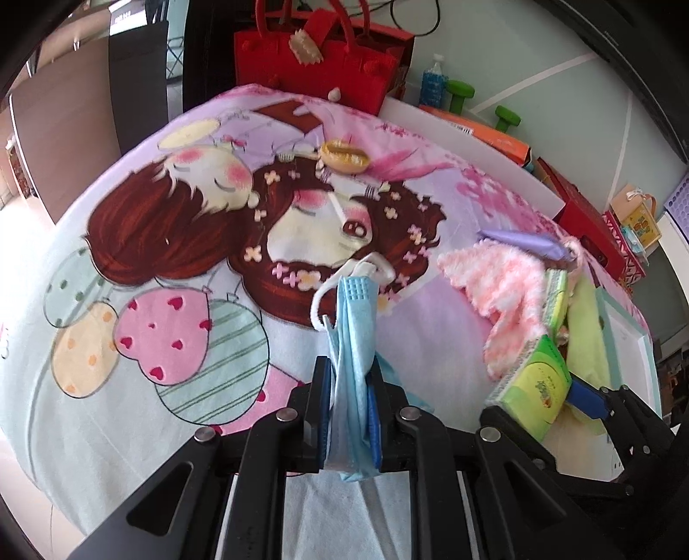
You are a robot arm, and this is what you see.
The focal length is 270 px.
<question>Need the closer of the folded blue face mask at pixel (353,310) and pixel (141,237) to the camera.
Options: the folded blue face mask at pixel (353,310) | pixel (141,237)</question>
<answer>the folded blue face mask at pixel (353,310)</answer>
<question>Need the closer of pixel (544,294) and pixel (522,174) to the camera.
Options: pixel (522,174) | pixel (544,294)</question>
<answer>pixel (544,294)</answer>
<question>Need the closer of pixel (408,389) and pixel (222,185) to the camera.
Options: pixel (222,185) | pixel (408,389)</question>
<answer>pixel (408,389)</answer>
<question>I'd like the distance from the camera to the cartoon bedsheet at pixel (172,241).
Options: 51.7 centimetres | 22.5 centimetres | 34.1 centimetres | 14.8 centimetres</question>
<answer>14.8 centimetres</answer>
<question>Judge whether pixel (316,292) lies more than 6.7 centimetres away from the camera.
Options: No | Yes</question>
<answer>Yes</answer>
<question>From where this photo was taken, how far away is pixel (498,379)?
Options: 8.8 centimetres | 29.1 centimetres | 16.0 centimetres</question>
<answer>16.0 centimetres</answer>
